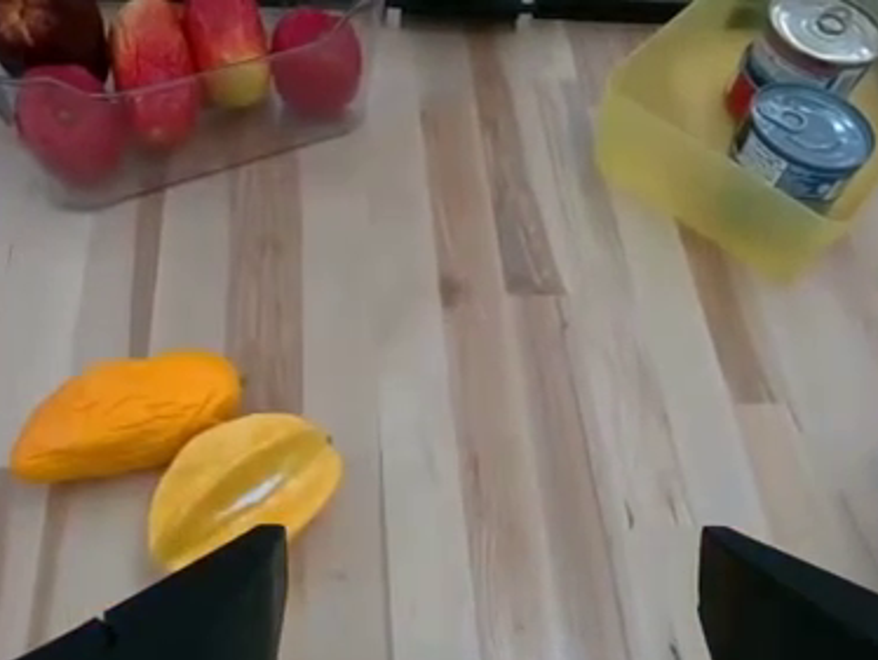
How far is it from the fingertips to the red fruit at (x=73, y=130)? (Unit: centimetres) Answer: Right now, the red fruit at (x=73, y=130) is 44.8 centimeters from the gripper tips.
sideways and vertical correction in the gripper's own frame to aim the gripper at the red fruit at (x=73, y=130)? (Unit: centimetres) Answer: The in-plane displacement from the gripper axis to the red fruit at (x=73, y=130) amounts to 21.8 centimeters left and 6.2 centimeters up.
